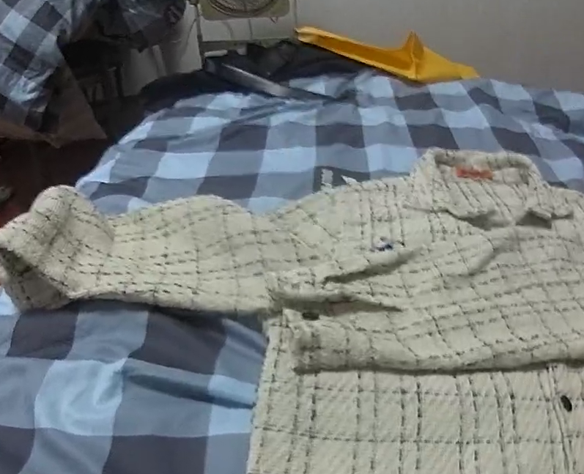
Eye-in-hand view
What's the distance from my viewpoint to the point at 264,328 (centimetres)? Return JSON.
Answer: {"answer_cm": 38.4}
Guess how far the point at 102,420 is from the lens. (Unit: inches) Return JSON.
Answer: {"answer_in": 12.5}
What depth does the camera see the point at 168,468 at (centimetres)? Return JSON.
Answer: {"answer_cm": 28.8}
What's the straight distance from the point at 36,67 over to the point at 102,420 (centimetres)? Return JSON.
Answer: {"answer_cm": 118.3}
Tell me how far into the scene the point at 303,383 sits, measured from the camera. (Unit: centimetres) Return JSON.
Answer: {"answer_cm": 33.0}
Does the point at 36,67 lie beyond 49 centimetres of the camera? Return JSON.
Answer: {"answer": true}
